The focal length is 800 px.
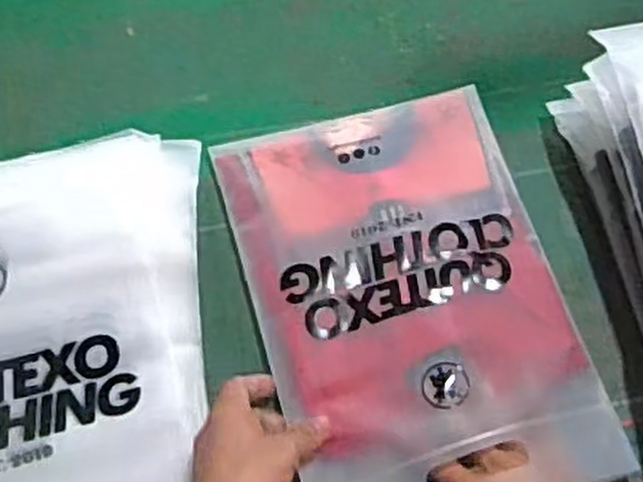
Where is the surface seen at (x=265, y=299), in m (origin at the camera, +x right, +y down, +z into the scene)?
(-0.043, 0.047, 0.638)

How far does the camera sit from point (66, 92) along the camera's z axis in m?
0.761

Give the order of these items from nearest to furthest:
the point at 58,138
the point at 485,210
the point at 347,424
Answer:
the point at 347,424, the point at 485,210, the point at 58,138

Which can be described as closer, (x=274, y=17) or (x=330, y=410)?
(x=330, y=410)

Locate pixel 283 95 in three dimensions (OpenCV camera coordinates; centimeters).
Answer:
(-3.3, -13.3, 74.3)

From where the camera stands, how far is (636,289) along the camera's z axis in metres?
0.609

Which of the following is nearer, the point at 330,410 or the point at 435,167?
the point at 330,410

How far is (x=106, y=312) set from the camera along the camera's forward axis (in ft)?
2.090

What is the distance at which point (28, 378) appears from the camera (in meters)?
0.629

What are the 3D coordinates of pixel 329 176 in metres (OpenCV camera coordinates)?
(0.008, -0.054, 0.677)

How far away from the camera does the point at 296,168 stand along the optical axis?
2.247ft

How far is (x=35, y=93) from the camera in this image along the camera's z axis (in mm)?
763

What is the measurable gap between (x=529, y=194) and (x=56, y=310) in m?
0.403

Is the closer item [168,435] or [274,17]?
[168,435]

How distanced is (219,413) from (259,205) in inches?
7.56

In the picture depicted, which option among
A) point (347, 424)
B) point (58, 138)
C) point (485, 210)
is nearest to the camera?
point (347, 424)

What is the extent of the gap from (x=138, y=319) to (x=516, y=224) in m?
0.311

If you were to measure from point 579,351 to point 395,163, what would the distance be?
0.719 ft

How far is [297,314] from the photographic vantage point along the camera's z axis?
2.056ft

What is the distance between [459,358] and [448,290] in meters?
0.057

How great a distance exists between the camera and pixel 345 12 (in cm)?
79.0

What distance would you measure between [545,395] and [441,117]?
0.874 feet

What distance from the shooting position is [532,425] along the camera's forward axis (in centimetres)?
57.3
